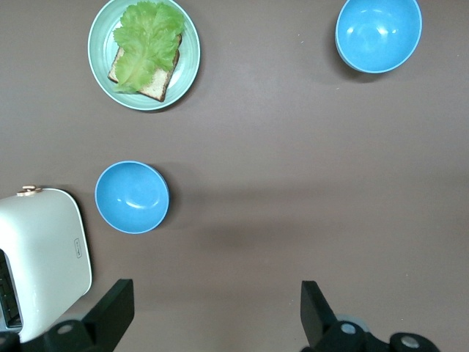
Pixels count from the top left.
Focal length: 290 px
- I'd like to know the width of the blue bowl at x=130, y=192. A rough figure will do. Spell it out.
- Thirteen centimetres.
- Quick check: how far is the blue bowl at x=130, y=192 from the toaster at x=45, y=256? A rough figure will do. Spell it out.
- Seventeen centimetres.
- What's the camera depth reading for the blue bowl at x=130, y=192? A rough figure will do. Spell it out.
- Fifty-five centimetres.
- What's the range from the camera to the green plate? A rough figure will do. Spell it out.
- Fifty-one centimetres.
